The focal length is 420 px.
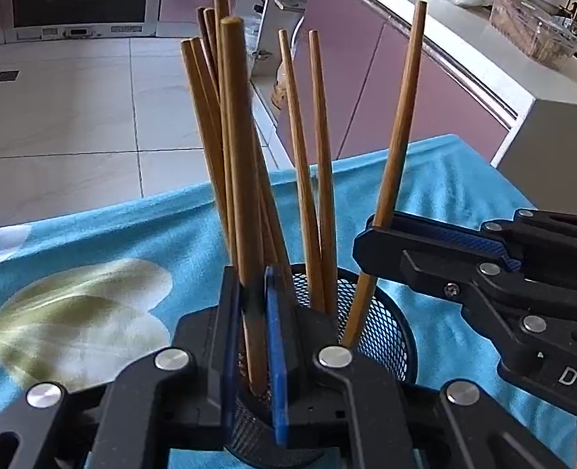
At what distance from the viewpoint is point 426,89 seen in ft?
2.459

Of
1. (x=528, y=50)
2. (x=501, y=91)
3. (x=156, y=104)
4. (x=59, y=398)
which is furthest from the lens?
(x=156, y=104)

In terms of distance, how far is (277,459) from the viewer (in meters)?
0.206

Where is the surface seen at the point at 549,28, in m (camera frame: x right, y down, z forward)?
(0.538, -0.382, 0.635)

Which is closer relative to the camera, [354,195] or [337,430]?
[337,430]

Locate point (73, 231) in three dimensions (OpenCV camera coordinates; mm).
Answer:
(-159, 1, 280)

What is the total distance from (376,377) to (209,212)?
270mm

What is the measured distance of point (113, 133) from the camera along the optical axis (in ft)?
4.814

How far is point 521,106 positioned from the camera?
21.44 inches

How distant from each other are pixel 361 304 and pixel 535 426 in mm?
233

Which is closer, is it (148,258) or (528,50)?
(148,258)

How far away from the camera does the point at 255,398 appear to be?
15.5cm

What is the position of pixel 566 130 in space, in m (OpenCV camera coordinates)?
(0.510, -0.164, 0.614)

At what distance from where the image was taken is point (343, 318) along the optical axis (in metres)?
0.212

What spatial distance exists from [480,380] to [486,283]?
220mm

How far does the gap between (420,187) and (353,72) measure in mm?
654

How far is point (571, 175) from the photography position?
2.451 ft

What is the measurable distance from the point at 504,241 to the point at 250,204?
0.098 m

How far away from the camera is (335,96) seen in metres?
1.092

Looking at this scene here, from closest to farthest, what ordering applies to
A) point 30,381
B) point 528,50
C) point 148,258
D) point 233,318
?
point 233,318 < point 30,381 < point 148,258 < point 528,50

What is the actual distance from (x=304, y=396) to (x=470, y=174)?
46.8 cm

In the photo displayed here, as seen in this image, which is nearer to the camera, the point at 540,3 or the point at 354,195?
the point at 354,195

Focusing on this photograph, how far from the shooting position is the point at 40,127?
1381mm
